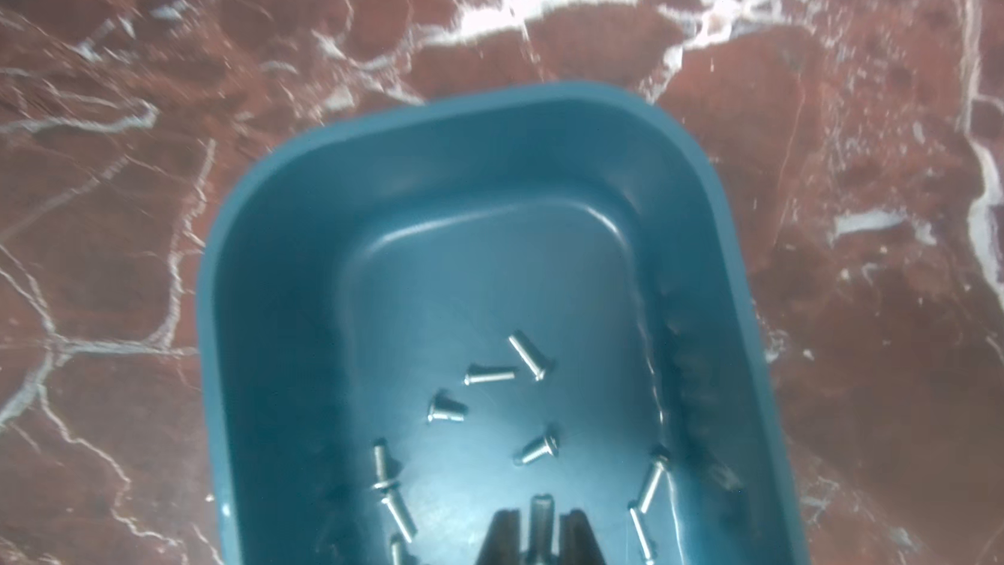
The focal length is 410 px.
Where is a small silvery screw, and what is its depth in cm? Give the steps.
Location: (520, 341)
Opposite edges: (515, 331), (544, 376)
Apparent size = √((544 − 515)² + (376 − 331)²) = 54 px
Actual size ≈ 2.3 cm
Depth = focal length × actual size ÷ apparent size = 410 × 2.3 ÷ 54 = 17.5 cm
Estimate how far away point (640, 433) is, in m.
0.18
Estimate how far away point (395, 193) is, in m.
0.16
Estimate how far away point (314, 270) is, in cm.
16.0
